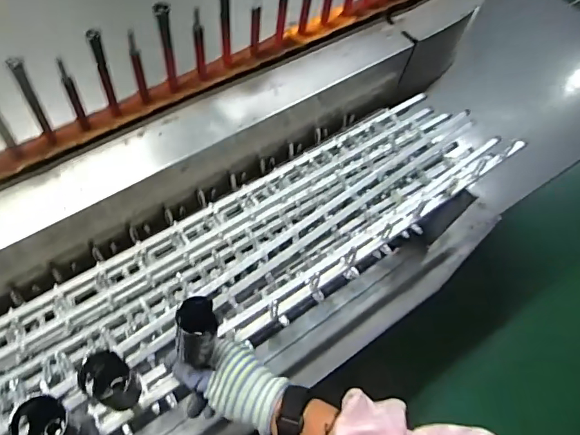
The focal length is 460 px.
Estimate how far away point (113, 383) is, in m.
0.41
